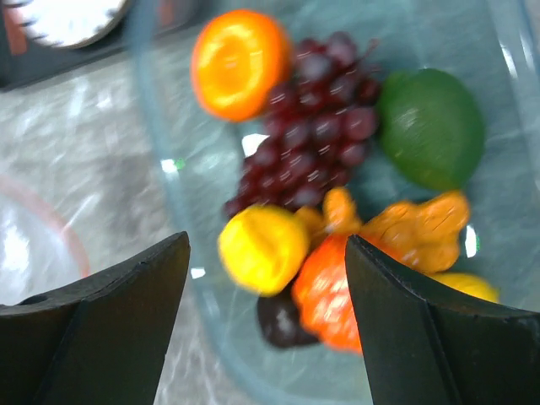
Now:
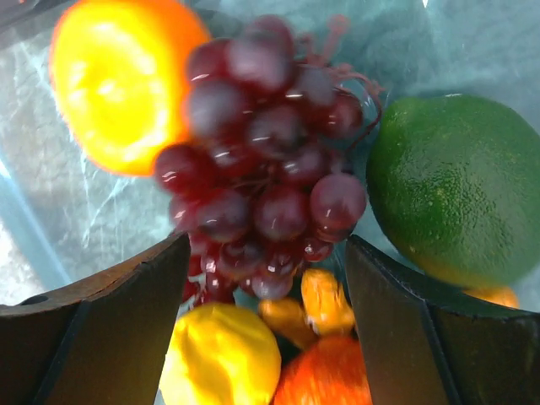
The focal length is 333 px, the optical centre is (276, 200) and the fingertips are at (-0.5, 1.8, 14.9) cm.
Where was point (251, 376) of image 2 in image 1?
[289, 240]
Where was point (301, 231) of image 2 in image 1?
[337, 138]
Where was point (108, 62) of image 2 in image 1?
[230, 46]
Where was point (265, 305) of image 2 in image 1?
[300, 210]
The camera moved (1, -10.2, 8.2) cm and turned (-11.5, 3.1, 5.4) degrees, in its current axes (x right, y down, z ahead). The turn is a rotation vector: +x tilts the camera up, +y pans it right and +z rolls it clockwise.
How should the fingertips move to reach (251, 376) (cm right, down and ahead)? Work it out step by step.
Same point in image 1: (289, 240)
Lens distortion: small
Corrected for the turn = (289, 240) rotated by (11.5, -3.1, -5.4) degrees = (271, 172)
Shift in y = 172 − 376 = -204 px
Pixels from centre = 172 − 200 = -28 px
Depth = (focal length × move down − pixels from centre × move ahead) ÷ shift = (333 × (-10.2) − (-28) × 8.2) ÷ (-204) = (-3396.6 − (-229.6)) ÷ (-204) = -3167 ÷ (-204) = 15.5 cm
Right of the camera = (x − centre x) × depth ÷ focal length = (251 − 276) × 15.5 ÷ 333 = -1.2 cm
Down from the camera = (y − centre y) × depth ÷ focal length = (376 − 200) × 15.5 ÷ 333 = 8.2 cm
Offset = (right, down, depth) − fingertips = (-1.2, 8.2, 15.5) − (-0.5, 1.8, 14.9) = (-0.7, 6.4, 0.6) cm
Would the fingertips close on that exact spot? no
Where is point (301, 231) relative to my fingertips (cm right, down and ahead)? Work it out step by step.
Same point in image 1: (337, 138)
Lens distortion: small
Corrected for the turn = (337, 138) rotated by (11.5, -3.1, -5.4) degrees = (312, 61)
Shift in y = 61 − 231 = -170 px
Pixels from centre = 61 − 200 = -139 px
Depth = (focal length × move down − pixels from centre × move ahead) ÷ shift = (333 × (-10.2) − (-139) × 8.2) ÷ (-170) = (-3396.6 − (-1139.8)) ÷ (-170) = -2256.8 ÷ (-170) = 13.3 cm
Right of the camera = (x − centre x) × depth ÷ focal length = (301 − 276) × 13.3 ÷ 333 = 1.0 cm
Down from the camera = (y − centre y) × depth ÷ focal length = (231 − 200) × 13.3 ÷ 333 = 1.2 cm
Offset = (right, down, depth) − fingertips = (1.0, 1.2, 13.3) − (-0.5, 1.8, 14.9) = (1.5, -0.6, -1.6) cm
Would the fingertips close on that exact spot? maybe
